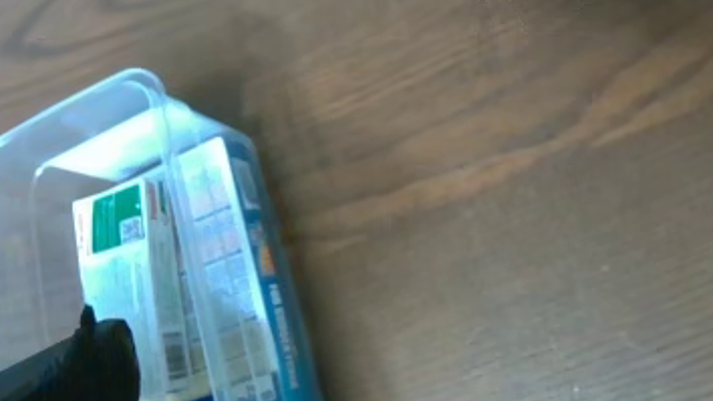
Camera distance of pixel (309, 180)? About 0.415 m.
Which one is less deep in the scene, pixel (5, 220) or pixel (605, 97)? Pixel (605, 97) is nearer.
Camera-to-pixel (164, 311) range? About 0.383 m.
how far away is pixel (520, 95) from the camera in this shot The camera is 0.361 m from pixel (520, 95).
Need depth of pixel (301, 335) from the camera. About 0.390 m.
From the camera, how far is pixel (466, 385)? 0.355 m or so.
